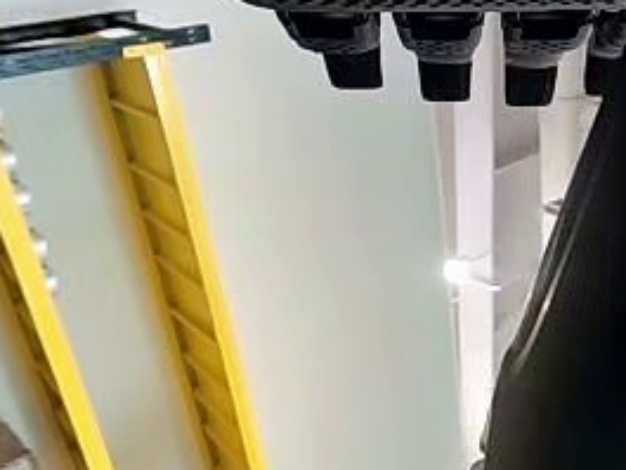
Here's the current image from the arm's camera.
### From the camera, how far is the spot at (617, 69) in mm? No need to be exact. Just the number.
68

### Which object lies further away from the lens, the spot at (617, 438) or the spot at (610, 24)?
spot at (610, 24)

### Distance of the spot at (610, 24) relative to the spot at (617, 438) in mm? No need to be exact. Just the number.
82

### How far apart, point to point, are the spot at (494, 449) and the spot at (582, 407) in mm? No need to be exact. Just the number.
20

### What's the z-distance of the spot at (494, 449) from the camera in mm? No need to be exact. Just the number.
92

